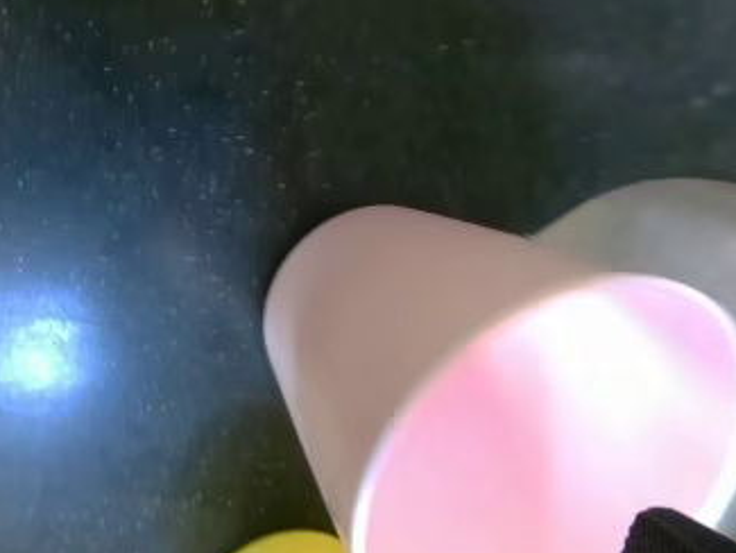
How far back is point 583,73 relative to point 399,220, as seen by the camera?
[A] 2.0 centimeters
[B] 10.2 centimeters
[C] 3.4 centimeters
[D] 5.9 centimeters

C

Which sits closer to the camera, point 241,80 or point 175,520, in this frame?
[A] point 241,80
[B] point 175,520

A

is the camera less than 9 centimeters away from point 374,130
[A] Yes
[B] No

B

the depth at point 209,354?
[A] 32.0 centimeters
[B] 55.2 centimeters
[C] 18.5 centimeters

C

Depth of point 28,452 from the viewer?
[A] 9.5 centimeters
[B] 16.9 centimeters

B

